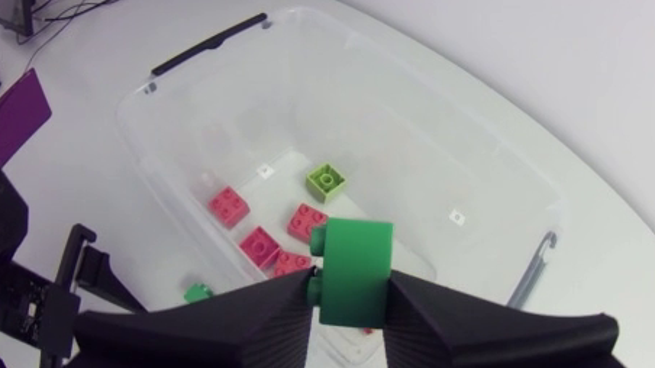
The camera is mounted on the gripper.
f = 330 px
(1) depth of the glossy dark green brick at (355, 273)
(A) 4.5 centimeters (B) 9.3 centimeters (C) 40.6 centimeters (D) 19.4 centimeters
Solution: (B) 9.3 centimeters
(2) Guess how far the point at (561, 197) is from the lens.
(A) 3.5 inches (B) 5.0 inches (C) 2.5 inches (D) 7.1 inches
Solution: (D) 7.1 inches
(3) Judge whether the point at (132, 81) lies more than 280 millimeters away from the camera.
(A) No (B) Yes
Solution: (B) Yes
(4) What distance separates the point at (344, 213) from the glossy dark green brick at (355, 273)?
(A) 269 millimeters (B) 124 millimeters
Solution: (A) 269 millimeters
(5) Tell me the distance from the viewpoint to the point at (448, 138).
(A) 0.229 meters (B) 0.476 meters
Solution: (A) 0.229 meters
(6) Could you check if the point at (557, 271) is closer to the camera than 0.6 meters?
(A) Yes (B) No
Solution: (A) Yes
